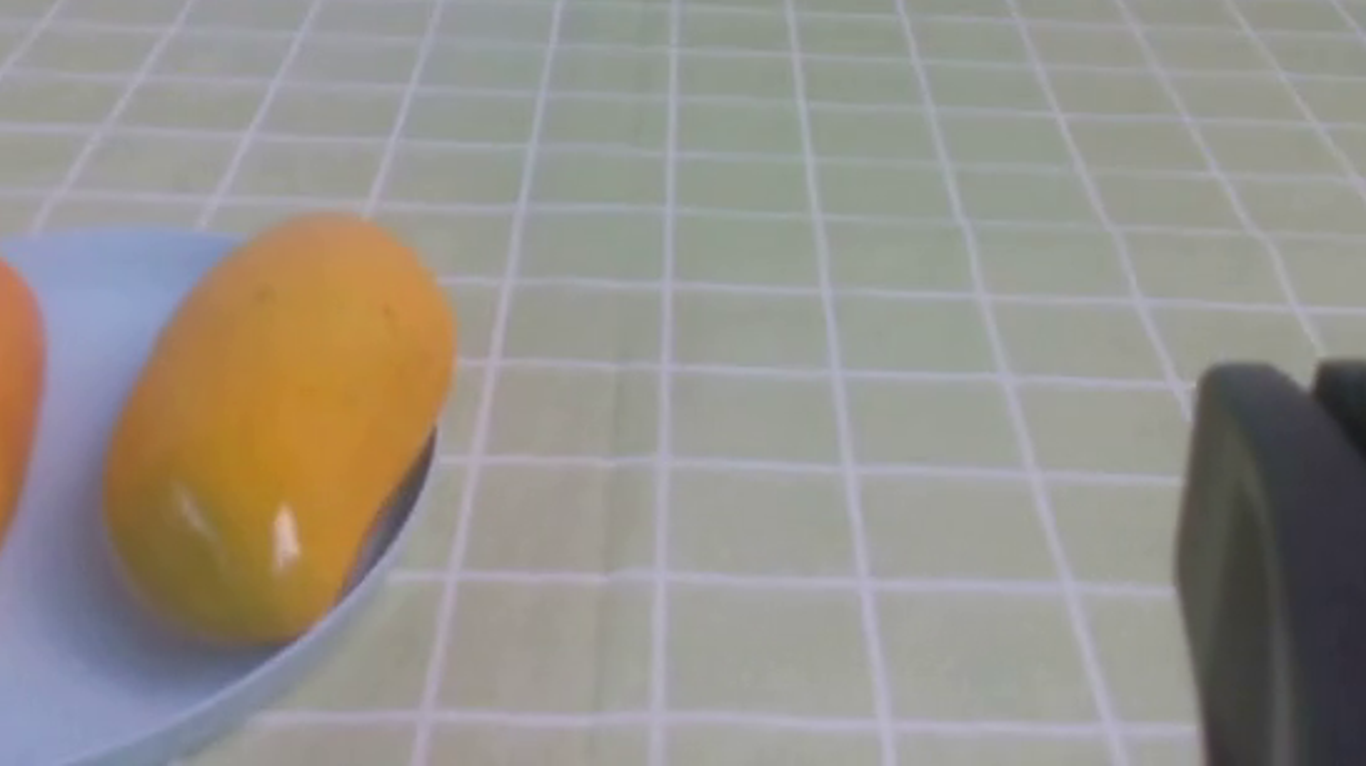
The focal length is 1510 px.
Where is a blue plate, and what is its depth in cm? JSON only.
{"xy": [91, 654], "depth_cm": 32.9}
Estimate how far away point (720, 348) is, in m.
0.44
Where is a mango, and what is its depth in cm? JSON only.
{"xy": [283, 425], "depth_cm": 32.5}
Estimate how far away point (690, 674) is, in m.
0.34
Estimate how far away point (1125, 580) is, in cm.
37.1
